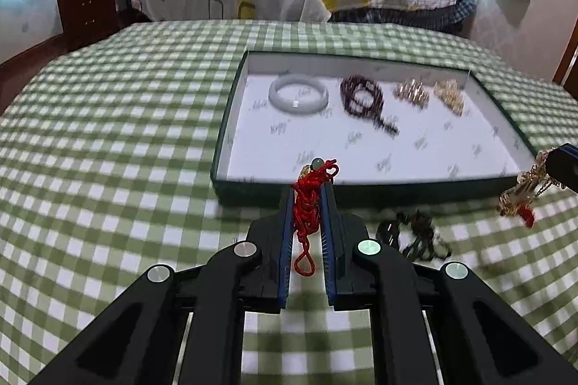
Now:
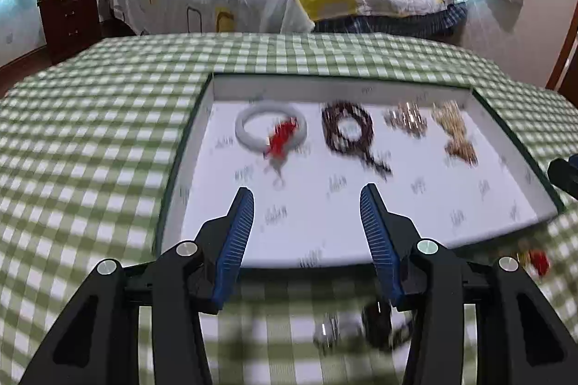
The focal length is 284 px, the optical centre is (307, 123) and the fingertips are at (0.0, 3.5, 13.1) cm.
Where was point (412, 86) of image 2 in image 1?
[417, 67]
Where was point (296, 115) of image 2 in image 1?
[319, 86]
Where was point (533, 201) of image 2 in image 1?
[520, 163]
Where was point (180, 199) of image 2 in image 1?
[227, 145]
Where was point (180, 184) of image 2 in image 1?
[226, 137]
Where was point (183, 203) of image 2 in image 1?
[228, 150]
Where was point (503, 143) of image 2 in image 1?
[496, 117]
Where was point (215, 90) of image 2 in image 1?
[249, 66]
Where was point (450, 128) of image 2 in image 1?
[449, 102]
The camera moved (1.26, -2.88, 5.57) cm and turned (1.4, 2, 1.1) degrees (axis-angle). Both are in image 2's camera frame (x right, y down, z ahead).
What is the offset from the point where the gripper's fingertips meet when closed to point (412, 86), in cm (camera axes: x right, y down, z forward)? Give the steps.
Same point in image 1: (417, 67)
Lens distortion: too large to triangulate
Estimated depth ≈ 32.4 cm
Right of the camera ≈ 12.5 cm
Down from the camera ≈ -4.5 cm
Offset = (right, down, depth) - fingertips = (12.5, -4.5, 32.4) - (0.0, 3.5, 13.1) = (12.5, -8.0, 19.3) cm
Between the fingers? no
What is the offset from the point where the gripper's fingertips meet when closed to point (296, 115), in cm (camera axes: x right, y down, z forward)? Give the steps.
Same point in image 1: (319, 86)
Lens distortion: small
Without the rotation = (319, 86) rotated by (-1.4, -2, -1.1) degrees = (308, 93)
Parallax in y = 93 - 115 = -22 px
Pixels from centre = 93 - 123 = -30 px
Depth = (focal length × move down - pixels from centre × move ahead) / parallax = (284 × (-2.88) - (-30) × 5.57) / (-22) = (-817.92 - (-167.1)) / (-22) = -650.82 / (-22) = 29.6 cm
Right of the camera = (x - centre x) × depth / focal length = (296 - 307) × 29.6 / 284 = -1.1 cm
Down from the camera = (y - centre y) × depth / focal length = (115 - 123) × 29.6 / 284 = -0.8 cm
Offset = (right, down, depth) - fingertips = (-1.1, -0.8, 29.6) - (0.0, 3.5, 13.1) = (-1.1, -4.3, 16.5) cm
Between the fingers? no
